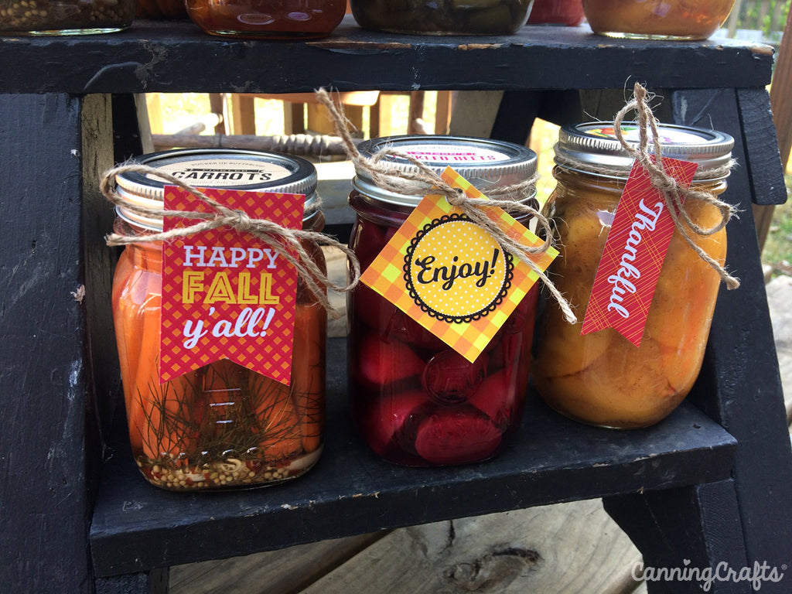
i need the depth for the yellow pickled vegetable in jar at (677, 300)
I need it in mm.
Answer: Close to 451 mm.
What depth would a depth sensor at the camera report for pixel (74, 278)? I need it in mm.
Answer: 404 mm.
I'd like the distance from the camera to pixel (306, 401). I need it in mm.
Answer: 431 mm.
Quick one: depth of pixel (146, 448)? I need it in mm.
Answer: About 422 mm from the camera.
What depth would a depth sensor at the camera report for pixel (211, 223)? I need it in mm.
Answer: Close to 380 mm.
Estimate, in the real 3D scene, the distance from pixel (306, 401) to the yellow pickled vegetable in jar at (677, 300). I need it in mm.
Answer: Just about 160 mm.
